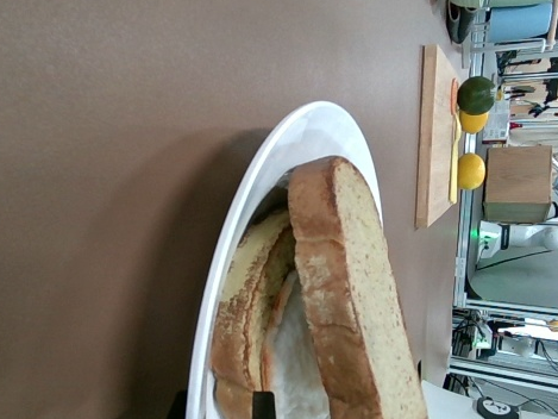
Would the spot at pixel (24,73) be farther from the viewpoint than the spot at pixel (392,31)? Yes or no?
no

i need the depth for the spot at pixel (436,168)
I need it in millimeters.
679 millimeters

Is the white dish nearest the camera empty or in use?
It is in use, with food on it.

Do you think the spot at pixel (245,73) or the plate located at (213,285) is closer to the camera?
the plate located at (213,285)

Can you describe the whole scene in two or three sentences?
A white dish with slices of bread sits close to the camera on a plain brownish surface. Beyond it are a wooden board, two round yellow items and a dark green one. The background on the right is a cluttered room with shelves, equipment and a cardboard-coloured box.

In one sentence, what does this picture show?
It shows slices of bread on a white plate on a brownish tabletop, with a wooden board and some yellow and green items farther off.

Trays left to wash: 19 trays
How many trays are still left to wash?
There are 19 trays left to wash.

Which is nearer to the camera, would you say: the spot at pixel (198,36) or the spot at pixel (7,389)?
the spot at pixel (7,389)

